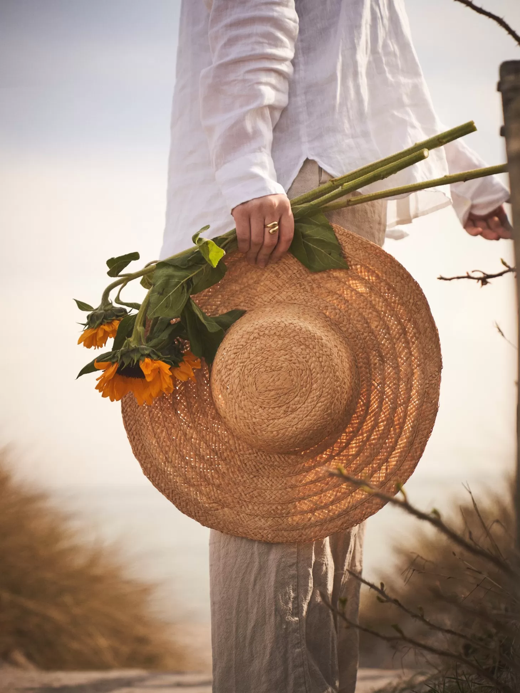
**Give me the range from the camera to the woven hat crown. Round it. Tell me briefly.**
The woven hat crown sits about 1.2 m away.

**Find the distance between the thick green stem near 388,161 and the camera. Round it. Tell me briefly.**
Somewhere near 1.3 m.

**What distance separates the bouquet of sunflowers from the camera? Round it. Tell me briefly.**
1.3 m from the camera.

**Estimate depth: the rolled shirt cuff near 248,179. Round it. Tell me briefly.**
Somewhere near 1.3 m.

